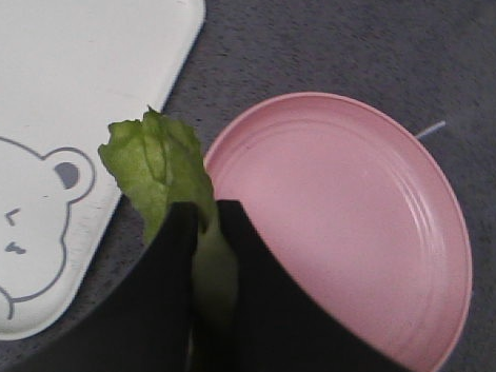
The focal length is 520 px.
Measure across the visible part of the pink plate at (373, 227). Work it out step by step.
Physical size ≈ 19.0 cm
Opposite edges: (253, 107), (465, 320)
Size in pixels = √((465 - 253)² + (320 - 107)²) = 301 px
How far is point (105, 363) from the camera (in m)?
0.060
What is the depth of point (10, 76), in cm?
33.5
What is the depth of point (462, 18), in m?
0.486
